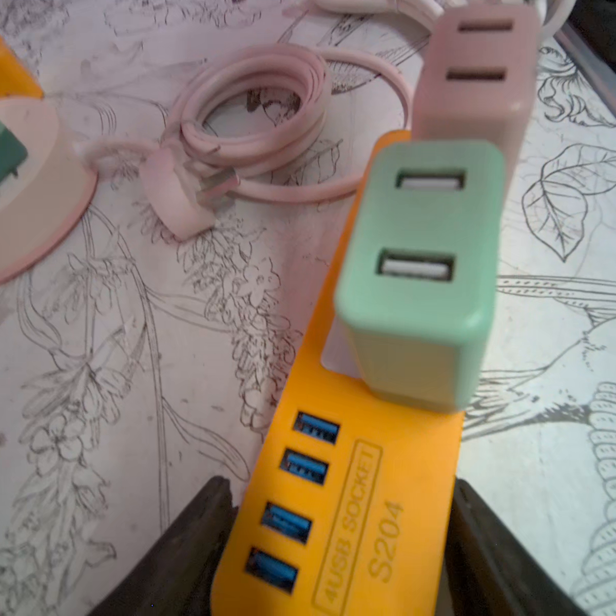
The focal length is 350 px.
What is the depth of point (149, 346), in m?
0.144
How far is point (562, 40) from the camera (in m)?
0.199
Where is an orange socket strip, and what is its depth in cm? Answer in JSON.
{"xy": [336, 540], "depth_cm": 7.7}
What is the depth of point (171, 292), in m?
0.155
